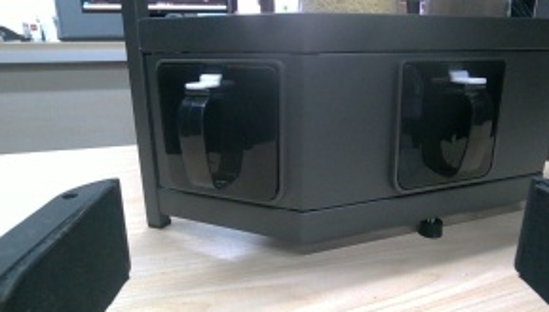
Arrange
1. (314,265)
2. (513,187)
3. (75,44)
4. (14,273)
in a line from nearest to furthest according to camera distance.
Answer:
(14,273), (314,265), (513,187), (75,44)

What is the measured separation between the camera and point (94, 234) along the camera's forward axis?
0.083 metres

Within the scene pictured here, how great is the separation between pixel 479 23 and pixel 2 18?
3.676 meters

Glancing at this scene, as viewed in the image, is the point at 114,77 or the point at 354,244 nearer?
the point at 354,244

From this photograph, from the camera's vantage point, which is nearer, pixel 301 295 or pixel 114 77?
pixel 301 295

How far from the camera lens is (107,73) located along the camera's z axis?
1.525m

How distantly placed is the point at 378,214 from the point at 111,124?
4.782 ft

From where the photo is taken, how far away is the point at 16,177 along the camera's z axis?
49.2 centimetres

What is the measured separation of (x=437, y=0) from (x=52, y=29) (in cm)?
171.1

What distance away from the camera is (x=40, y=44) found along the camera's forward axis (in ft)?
4.609

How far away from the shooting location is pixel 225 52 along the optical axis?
0.912 ft

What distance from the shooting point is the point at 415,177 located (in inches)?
11.99

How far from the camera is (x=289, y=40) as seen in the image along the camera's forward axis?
10.08 inches

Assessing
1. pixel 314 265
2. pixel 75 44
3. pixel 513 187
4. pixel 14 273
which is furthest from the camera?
pixel 75 44

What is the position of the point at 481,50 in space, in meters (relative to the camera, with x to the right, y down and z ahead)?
(0.149, -0.076, 0.294)

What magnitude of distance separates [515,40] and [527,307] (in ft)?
0.621

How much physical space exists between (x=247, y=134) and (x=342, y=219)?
0.090 metres

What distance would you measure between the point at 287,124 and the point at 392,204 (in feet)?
0.345

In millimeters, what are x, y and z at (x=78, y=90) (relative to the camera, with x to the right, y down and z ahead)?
(-707, -237, 1507)

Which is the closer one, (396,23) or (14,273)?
(14,273)

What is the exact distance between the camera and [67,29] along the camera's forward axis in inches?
69.06

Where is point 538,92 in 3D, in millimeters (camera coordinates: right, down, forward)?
(211, -51, 325)

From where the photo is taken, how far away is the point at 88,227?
81 mm
